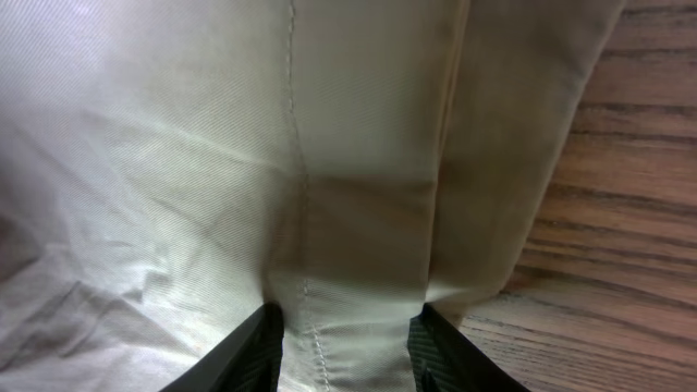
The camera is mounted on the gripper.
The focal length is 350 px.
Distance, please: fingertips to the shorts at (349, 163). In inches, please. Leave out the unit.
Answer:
1.8
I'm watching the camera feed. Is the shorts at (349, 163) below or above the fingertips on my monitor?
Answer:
above
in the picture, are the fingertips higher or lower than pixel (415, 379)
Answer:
higher
